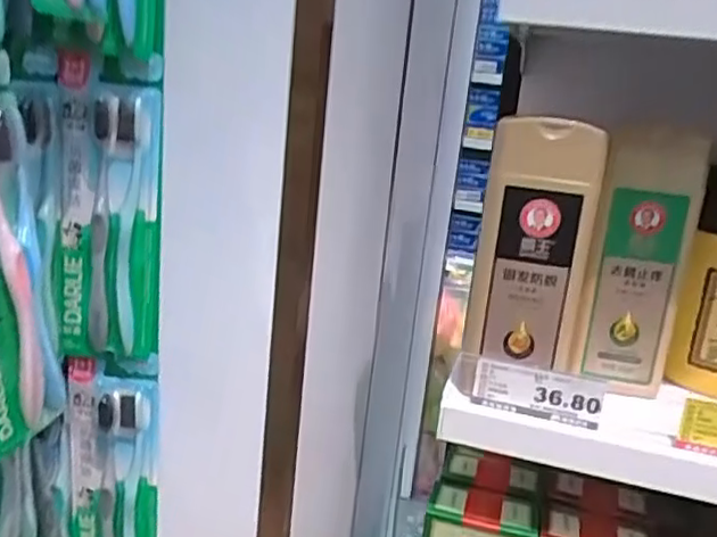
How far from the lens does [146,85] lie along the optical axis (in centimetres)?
50.4

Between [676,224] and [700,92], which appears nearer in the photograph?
[676,224]

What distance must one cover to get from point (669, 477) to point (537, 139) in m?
0.255

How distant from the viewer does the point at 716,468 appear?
0.499 m

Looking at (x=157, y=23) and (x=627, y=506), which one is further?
(x=627, y=506)

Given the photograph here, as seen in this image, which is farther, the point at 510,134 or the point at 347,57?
the point at 347,57

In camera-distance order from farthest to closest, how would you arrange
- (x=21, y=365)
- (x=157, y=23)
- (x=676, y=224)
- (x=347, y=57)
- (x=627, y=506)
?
1. (x=347, y=57)
2. (x=627, y=506)
3. (x=676, y=224)
4. (x=157, y=23)
5. (x=21, y=365)

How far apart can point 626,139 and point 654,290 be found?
12.5 centimetres

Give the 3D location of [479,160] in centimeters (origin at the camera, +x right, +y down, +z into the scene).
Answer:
(47.2, -41.9, 280.2)

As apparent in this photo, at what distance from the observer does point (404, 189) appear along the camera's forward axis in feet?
4.485

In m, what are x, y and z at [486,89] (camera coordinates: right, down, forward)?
(0.493, -0.690, 2.771)

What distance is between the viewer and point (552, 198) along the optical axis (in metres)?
0.511

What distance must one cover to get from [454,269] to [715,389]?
0.952m

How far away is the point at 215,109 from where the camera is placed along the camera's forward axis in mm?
543

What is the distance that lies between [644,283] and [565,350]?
0.276 feet

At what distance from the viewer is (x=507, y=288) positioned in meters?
0.524

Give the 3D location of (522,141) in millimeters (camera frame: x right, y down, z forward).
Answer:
(116, -90, 510)

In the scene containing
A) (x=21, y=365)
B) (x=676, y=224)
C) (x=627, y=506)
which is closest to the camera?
(x=21, y=365)

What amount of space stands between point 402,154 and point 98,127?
0.816 meters

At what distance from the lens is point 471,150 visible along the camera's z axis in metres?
2.760

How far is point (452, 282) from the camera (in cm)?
149.3

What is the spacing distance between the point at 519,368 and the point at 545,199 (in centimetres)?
12.6

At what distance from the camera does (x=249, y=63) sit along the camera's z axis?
0.500 m
